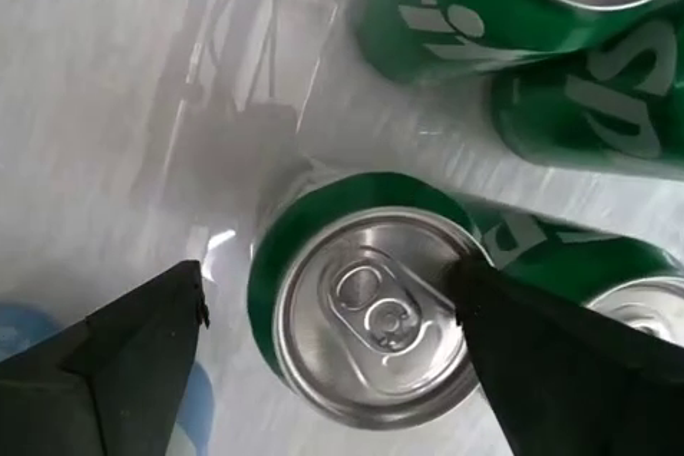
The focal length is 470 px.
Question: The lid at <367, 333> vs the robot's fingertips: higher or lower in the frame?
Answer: lower

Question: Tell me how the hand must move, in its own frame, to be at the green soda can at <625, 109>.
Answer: right by 94 millimeters, up by 32 millimeters, forward by 47 millimeters

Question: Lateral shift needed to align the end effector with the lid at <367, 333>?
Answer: right by 8 millimeters

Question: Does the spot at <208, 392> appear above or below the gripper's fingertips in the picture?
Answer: below

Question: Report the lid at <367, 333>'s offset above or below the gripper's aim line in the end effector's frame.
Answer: down by 11 millimeters

